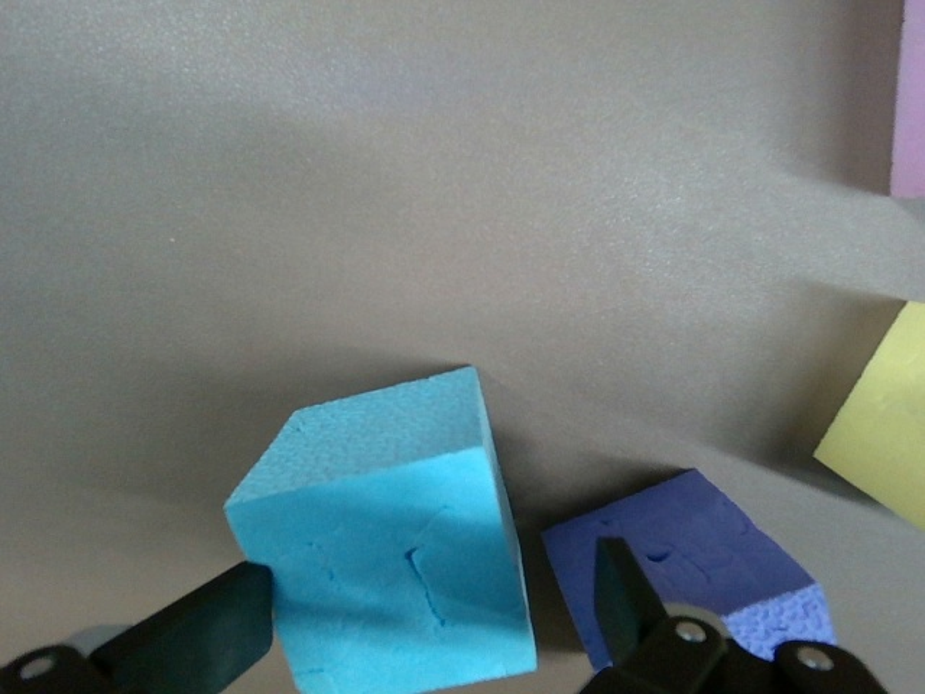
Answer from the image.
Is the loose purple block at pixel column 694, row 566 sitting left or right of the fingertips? Right, that's it.
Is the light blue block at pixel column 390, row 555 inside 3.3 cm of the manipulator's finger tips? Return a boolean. False
